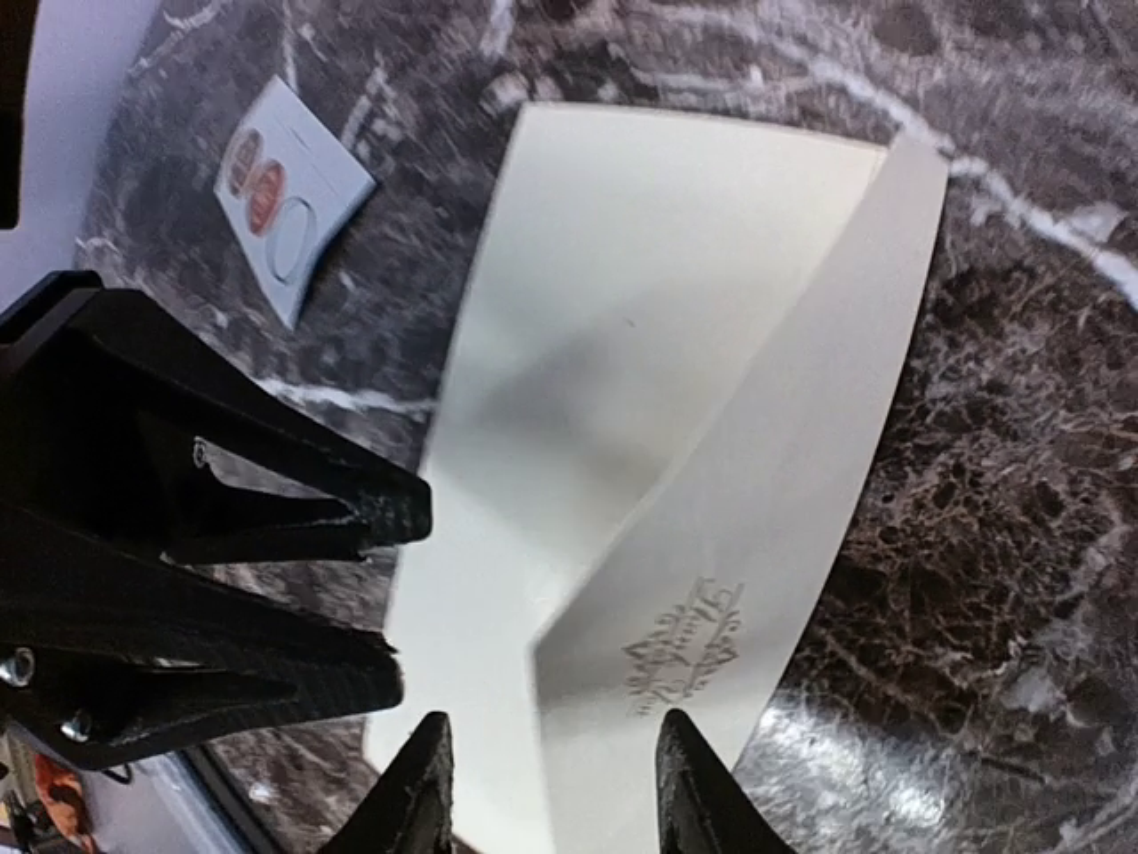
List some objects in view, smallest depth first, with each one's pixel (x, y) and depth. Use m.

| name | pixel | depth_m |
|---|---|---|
| white folded paper | [678, 353] | 0.132 |
| white folded paper | [285, 184] | 0.216 |

